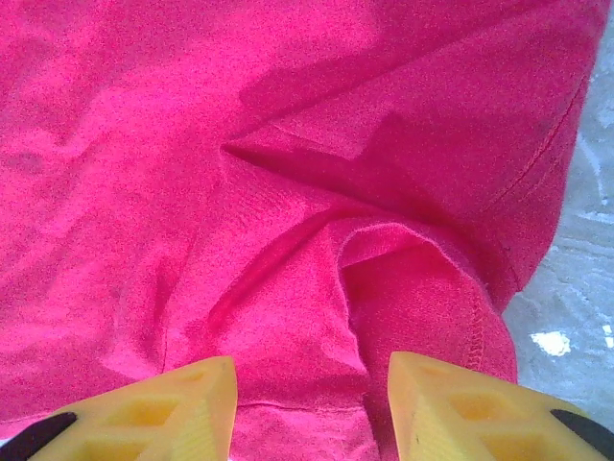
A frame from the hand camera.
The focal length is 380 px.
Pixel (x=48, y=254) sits 205mm from the camera.
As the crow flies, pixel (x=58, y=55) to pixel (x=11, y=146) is 58mm.
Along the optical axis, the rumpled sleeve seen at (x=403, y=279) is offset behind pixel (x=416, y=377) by 76mm.
